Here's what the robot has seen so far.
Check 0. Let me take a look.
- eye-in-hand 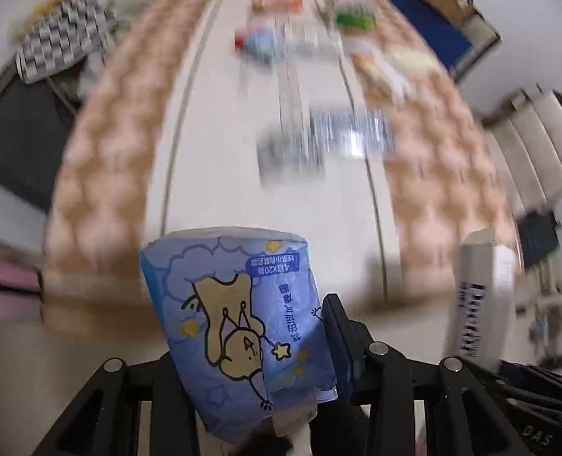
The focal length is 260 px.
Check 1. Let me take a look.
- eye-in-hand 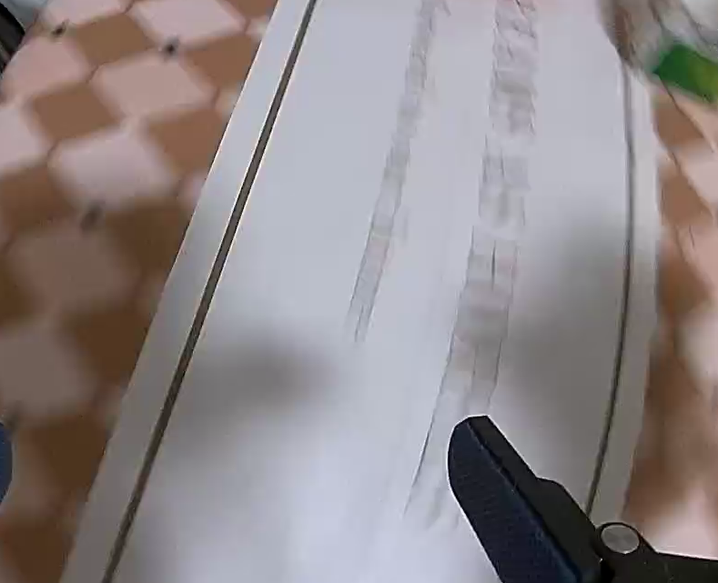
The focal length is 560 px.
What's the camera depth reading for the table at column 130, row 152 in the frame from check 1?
About 28.5 centimeters from the camera.
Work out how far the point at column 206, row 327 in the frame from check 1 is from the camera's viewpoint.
About 26.3 centimeters from the camera.
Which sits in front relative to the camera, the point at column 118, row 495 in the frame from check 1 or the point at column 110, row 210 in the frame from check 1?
The nearer one is the point at column 118, row 495 in the frame from check 1.
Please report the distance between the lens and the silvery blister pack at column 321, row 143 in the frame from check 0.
I'd estimate 28.1 centimeters.
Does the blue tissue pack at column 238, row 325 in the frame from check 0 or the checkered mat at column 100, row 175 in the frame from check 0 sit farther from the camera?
That's the checkered mat.
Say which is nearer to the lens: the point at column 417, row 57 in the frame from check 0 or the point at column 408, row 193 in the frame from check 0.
Should be the point at column 408, row 193 in the frame from check 0.
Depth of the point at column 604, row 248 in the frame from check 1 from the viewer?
Approximately 30.5 centimeters.
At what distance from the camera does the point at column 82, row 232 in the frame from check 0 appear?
It's 22.6 centimeters away.
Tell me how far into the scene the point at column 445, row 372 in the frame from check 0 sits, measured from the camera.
Looks like 6.0 centimeters.
